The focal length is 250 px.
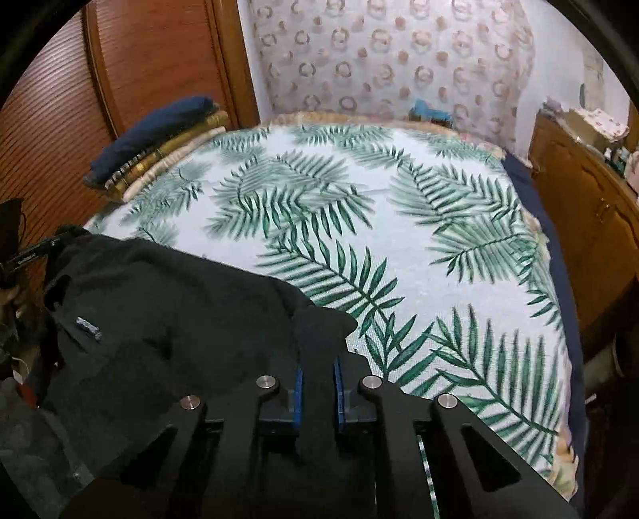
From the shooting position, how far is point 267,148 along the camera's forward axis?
0.32 m

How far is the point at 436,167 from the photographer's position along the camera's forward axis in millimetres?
237

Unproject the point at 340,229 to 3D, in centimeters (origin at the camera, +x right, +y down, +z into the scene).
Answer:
(1.8, -3.4, 18.7)

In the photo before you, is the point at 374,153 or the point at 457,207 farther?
the point at 374,153

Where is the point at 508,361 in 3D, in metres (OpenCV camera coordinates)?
(0.110, 0.049, 0.106)

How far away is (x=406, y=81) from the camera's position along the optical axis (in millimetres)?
1387

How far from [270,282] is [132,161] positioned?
362 millimetres

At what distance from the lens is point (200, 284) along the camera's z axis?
148 millimetres

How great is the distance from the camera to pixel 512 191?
199 mm

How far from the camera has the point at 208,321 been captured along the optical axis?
0.435 feet

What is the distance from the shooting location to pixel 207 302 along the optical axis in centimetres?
14.1

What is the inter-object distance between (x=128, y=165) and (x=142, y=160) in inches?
1.05

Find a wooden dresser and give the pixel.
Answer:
(591,216)

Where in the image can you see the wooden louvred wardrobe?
[140,60]

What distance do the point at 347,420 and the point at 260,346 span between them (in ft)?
0.23

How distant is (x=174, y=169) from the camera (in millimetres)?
341

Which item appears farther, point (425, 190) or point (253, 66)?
point (253, 66)

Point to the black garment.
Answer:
(160, 315)

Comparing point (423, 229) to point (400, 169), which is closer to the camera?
point (423, 229)

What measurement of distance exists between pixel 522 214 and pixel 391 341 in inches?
7.45
